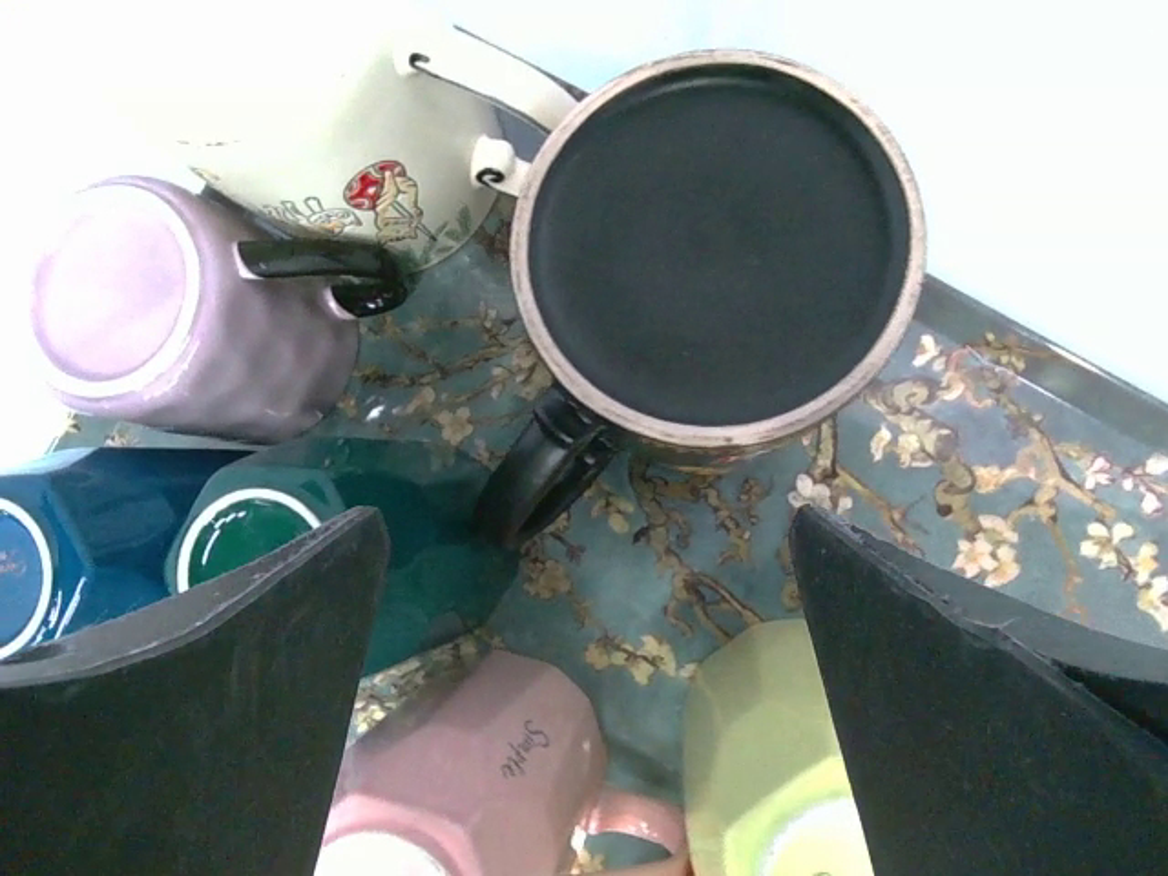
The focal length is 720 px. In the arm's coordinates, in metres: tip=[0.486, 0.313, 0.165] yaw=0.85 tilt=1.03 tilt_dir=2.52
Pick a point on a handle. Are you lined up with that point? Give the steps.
Handle: pixel (371, 287)
Going straight down, the gripper lands at: (645, 531)
Gap right in the picture ≈ -0.104 m
Gap up in the picture ≈ 0.096 m
Picture right, in the arm's axes = (cos(yaw), sin(yaw)) = (cos(0.85), sin(0.85)) = (0.660, 0.751)
Picture up, in the arm's axes = (-sin(yaw), cos(yaw)) = (-0.751, 0.660)
Move = gap right × picture right + gap up × picture up = -0.104 × (0.660, 0.751) + 0.096 × (-0.751, 0.660) = (-0.141, -0.015) m
Target = tip + move = (0.486, 0.313) + (-0.141, -0.015) = (0.345, 0.298) m
Length of the move = √((-0.141)² + (-0.015)²) = 0.142 m
Lined up (within 0.02 m)? 0.142 ≥ 0.02, so no
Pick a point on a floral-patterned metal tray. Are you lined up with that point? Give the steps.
Floral-patterned metal tray: pixel (991, 455)
Going straight down, the gripper lands at: (645, 531)
Gap right in the picture ≈ 0.131 m
Gap up in the picture ≈ 0.028 m
Picture right, in the arm's axes = (cos(yaw), sin(yaw)) = (cos(0.85), sin(0.85)) = (0.660, 0.751)
Picture up, in the arm's axes = (-sin(yaw), cos(yaw)) = (-0.751, 0.660)
Move = gap right × picture right + gap up × picture up = 0.131 × (0.660, 0.751) + 0.028 × (-0.751, 0.660) = (0.065, 0.117) m
Target = tip + move = (0.486, 0.313) + (0.065, 0.117) = (0.551, 0.430) m
Length of the move = √(0.065² + 0.117²) = 0.134 m
Lined up (within 0.02 m)? 0.134 ≥ 0.02, so no
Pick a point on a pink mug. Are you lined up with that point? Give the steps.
Pink mug: pixel (480, 783)
Going straight down, the gripper lands at: (645, 531)
Gap right in the picture ≈ -0.037 m
Gap up in the picture ≈ -0.068 m
Picture right, in the arm's axes = (cos(yaw), sin(yaw)) = (cos(0.85), sin(0.85)) = (0.660, 0.751)
Picture up, in the arm's axes = (-sin(yaw), cos(yaw)) = (-0.751, 0.660)
Move = gap right × picture right + gap up × picture up = -0.037 × (0.660, 0.751) + (-0.068) × (-0.751, 0.660) = (0.027, -0.073) m
Target = tip + move = (0.486, 0.313) + (0.027, -0.073) = (0.513, 0.240) m
Length of the move = √(0.027² + (-0.073)²) = 0.078 m
Lined up (within 0.02 m)? 0.078 ≥ 0.02, so no
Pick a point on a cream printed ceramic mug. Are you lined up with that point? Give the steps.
Cream printed ceramic mug: pixel (351, 137)
Going straight down, the gripper lands at: (645, 531)
Gap right in the picture ≈ -0.078 m
Gap up in the picture ≈ 0.116 m
Picture right, in the arm's axes = (cos(yaw), sin(yaw)) = (cos(0.85), sin(0.85)) = (0.660, 0.751)
Picture up, in the arm's axes = (-sin(yaw), cos(yaw)) = (-0.751, 0.660)
Move = gap right × picture right + gap up × picture up = -0.078 × (0.660, 0.751) + 0.116 × (-0.751, 0.660) = (-0.139, 0.018) m
Target = tip + move = (0.486, 0.313) + (-0.139, 0.018) = (0.347, 0.331) m
Length of the move = √((-0.139)² + 0.018²) = 0.140 m
Lined up (within 0.02 m)? 0.140 ≥ 0.02, so no
